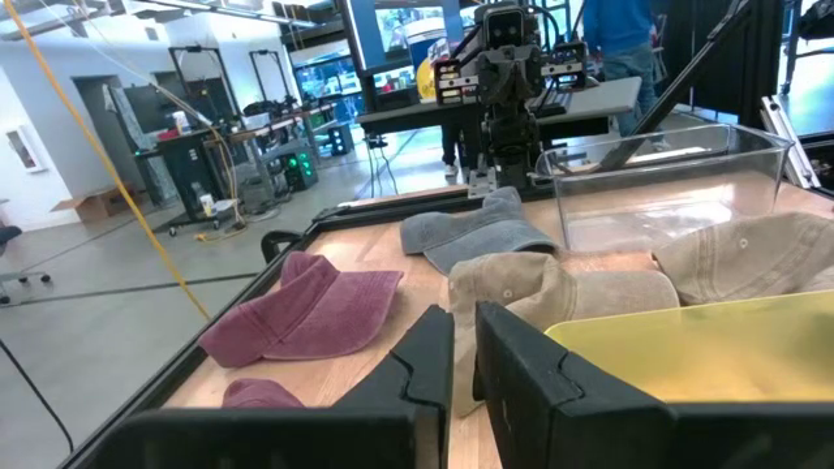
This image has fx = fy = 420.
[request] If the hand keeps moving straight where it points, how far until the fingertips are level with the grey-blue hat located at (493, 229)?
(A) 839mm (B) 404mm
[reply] (B) 404mm
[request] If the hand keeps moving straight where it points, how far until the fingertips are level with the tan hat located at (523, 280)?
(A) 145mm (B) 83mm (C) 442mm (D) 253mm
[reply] (D) 253mm
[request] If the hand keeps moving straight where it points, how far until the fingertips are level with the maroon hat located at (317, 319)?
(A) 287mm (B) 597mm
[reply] (A) 287mm
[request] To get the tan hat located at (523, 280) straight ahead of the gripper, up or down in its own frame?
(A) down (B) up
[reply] (A) down
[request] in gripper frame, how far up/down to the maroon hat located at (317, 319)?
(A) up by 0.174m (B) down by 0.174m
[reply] (B) down by 0.174m
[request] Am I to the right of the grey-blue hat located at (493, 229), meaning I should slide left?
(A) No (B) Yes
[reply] (A) No
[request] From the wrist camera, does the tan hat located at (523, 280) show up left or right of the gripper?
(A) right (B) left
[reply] (A) right
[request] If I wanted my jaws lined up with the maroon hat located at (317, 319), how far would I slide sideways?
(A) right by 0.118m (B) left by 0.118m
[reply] (B) left by 0.118m
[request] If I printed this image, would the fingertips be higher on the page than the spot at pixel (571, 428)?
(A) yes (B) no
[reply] (A) yes
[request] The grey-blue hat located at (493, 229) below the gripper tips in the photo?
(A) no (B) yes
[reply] (A) no
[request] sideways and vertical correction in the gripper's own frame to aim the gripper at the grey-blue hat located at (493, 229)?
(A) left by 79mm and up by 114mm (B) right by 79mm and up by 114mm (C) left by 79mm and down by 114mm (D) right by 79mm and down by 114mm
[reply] (D) right by 79mm and down by 114mm
